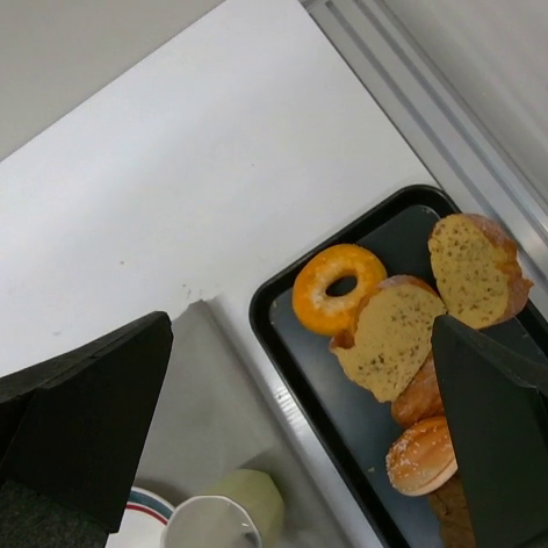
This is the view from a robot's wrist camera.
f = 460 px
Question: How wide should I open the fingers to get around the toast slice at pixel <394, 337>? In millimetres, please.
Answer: About 108 millimetres

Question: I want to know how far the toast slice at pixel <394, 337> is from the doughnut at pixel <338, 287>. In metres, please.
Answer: About 0.084 metres

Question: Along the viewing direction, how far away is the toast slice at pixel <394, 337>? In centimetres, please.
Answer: About 42.3 centimetres

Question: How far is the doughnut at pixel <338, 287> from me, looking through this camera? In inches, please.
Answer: About 18.7 inches

